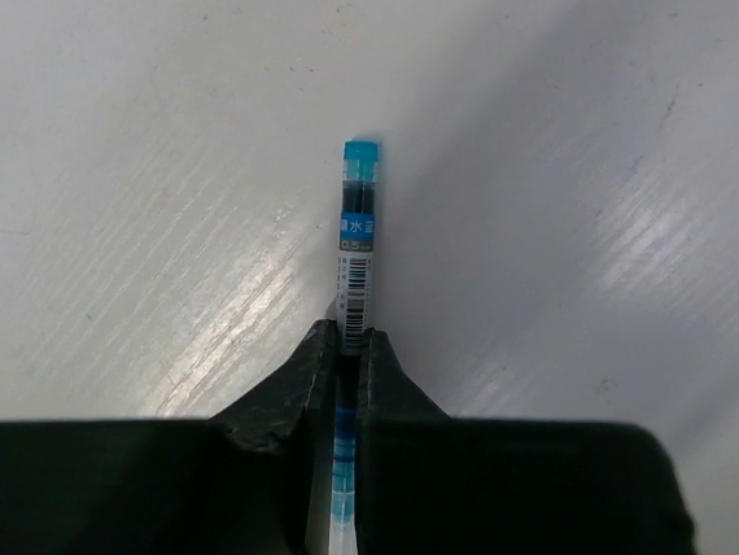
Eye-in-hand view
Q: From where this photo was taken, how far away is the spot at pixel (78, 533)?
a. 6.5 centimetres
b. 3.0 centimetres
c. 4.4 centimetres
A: b
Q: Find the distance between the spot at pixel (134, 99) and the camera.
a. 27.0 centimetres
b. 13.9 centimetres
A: b
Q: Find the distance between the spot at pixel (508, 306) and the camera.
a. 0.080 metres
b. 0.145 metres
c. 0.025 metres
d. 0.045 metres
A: b
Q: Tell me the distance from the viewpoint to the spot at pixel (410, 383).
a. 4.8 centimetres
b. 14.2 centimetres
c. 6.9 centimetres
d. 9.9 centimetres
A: d
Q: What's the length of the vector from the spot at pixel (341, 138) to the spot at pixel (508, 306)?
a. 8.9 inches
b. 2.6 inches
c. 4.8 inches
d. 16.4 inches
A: b
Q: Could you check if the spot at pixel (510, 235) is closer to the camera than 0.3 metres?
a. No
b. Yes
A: b
